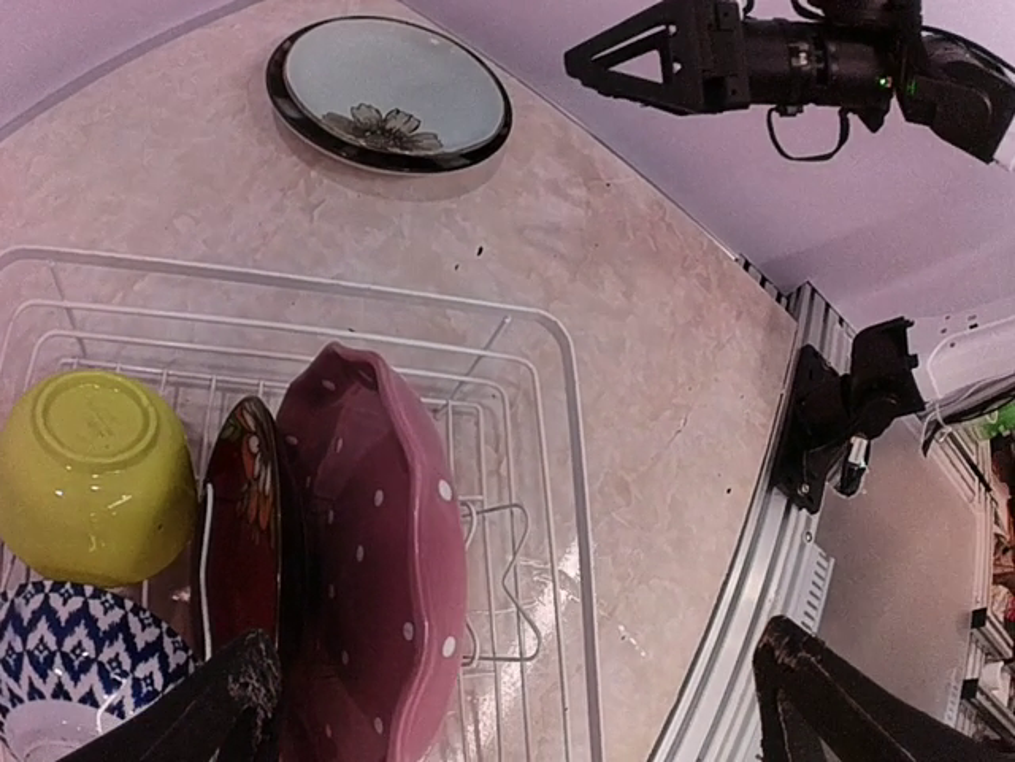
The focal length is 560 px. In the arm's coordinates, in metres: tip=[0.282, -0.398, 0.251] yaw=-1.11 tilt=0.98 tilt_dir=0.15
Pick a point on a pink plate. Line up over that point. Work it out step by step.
Pink plate: pixel (371, 681)
Where the gripper would land: (434, 652)
Error right in the picture ~ -0.014 m
Error up in the picture ~ -0.010 m
Picture right, in the arm's axes = (cos(yaw), sin(yaw)) = (cos(-1.11), sin(-1.11)) = (0.445, -0.896)
Picture up, in the arm's axes = (-sin(yaw), cos(yaw)) = (0.896, 0.445)
Move = error right * picture right + error up * picture up = -0.014 * (0.445, -0.896) + (-0.010) * (0.896, 0.445) = (-0.015, 0.008) m
Target = tip + move = (0.282, -0.398) + (-0.015, 0.008) = (0.267, -0.390) m
Distance to move = sqrt((-0.015)**2 + 0.008**2) = 0.017 m
Already lined up (within 0.02 m)? 0.017 < 0.02, so yes
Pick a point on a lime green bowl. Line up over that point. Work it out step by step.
Lime green bowl: pixel (97, 475)
Where the gripper would land: (434, 652)
Error right in the picture ~ -0.122 m
Error up in the picture ~ 0.053 m
Picture right, in the arm's axes = (cos(yaw), sin(yaw)) = (cos(-1.11), sin(-1.11)) = (0.445, -0.896)
Picture up, in the arm's axes = (-sin(yaw), cos(yaw)) = (0.896, 0.445)
Move = error right * picture right + error up * picture up = -0.122 * (0.445, -0.896) + 0.053 * (0.896, 0.445) = (-0.007, 0.133) m
Target = tip + move = (0.282, -0.398) + (-0.007, 0.133) = (0.275, -0.265) m
Distance to move = sqrt((-0.007)**2 + 0.133**2) = 0.133 m
Already lined up (within 0.02 m)? 0.133 >= 0.02, so no
